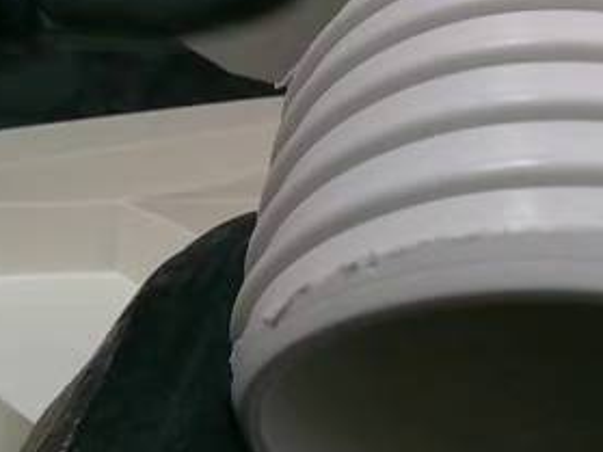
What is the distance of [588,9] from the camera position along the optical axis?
0.059m

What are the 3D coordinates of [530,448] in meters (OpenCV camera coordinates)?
(0.019, 0.019, 0.074)

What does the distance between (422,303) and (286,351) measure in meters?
0.011

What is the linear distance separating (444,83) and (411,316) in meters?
0.016

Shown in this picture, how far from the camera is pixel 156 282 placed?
7.4 centimetres

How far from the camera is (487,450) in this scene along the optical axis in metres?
0.075

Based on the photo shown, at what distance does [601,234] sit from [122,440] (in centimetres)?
3.5

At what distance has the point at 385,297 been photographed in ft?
0.176

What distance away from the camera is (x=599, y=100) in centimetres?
5.4

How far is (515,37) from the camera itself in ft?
0.187

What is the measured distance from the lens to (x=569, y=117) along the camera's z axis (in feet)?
0.179

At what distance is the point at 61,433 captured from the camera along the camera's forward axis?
0.065 m

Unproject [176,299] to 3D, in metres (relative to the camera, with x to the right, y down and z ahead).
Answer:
(-0.010, 0.006, 0.071)

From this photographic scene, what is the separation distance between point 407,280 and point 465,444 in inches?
1.08

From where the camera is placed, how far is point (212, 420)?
6.4 cm

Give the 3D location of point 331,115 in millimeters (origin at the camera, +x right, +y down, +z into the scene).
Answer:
(2, -8, 64)
